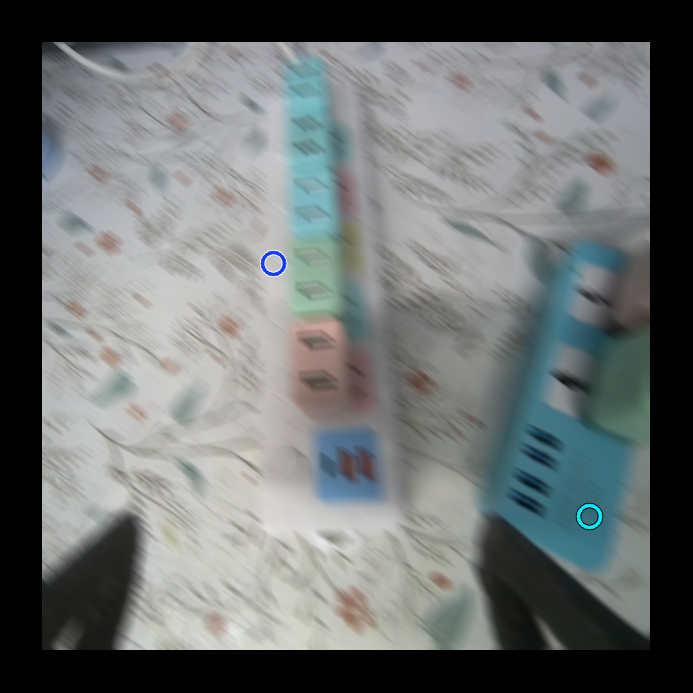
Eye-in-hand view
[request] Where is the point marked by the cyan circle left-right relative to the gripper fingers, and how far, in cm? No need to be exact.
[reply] 13 right
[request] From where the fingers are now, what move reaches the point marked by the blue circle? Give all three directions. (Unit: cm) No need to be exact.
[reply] 2 left, 3 up and 17 forward
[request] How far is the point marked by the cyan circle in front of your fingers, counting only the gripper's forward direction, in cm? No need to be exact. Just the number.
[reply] 4
